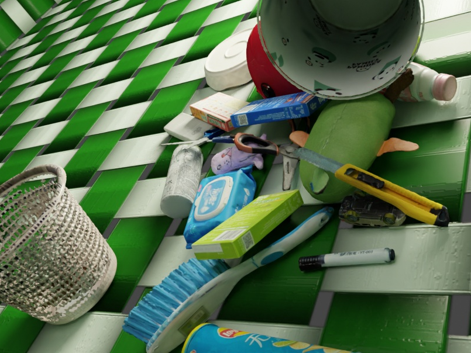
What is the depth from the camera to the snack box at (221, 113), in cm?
108.6
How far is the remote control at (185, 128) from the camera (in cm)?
112.4
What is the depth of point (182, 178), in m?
0.929
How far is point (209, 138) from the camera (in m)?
0.989
